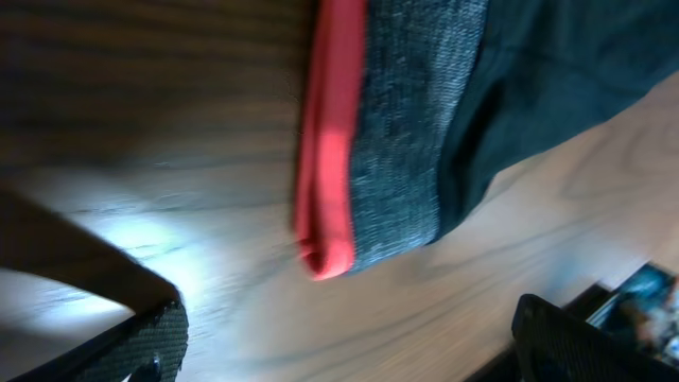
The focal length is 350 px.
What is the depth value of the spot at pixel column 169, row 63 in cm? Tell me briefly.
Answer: About 7.1 cm from the camera.
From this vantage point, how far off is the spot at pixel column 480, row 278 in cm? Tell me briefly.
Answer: Roughly 20.7 cm from the viewpoint.
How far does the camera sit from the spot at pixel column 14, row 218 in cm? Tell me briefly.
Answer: The camera is 6.7 cm from the spot at pixel column 14, row 218.
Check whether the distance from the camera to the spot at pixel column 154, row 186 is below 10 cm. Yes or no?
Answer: yes
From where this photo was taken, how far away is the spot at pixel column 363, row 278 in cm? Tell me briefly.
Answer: 14.0 cm from the camera.
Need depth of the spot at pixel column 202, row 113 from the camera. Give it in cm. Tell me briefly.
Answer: It's about 7.9 cm away.
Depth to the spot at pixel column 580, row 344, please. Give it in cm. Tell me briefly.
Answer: The depth is 6.8 cm.
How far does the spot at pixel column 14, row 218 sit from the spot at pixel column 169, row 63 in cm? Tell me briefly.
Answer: Around 4.3 cm.
